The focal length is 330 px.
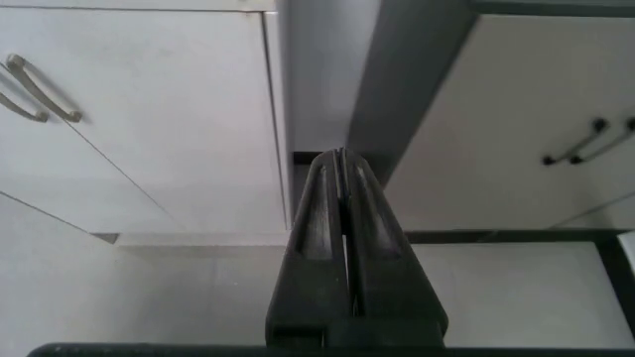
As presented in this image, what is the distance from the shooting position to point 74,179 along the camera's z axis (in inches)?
24.92

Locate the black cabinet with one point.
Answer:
(397, 89)

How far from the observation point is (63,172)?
0.60 meters

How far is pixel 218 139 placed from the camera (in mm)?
521
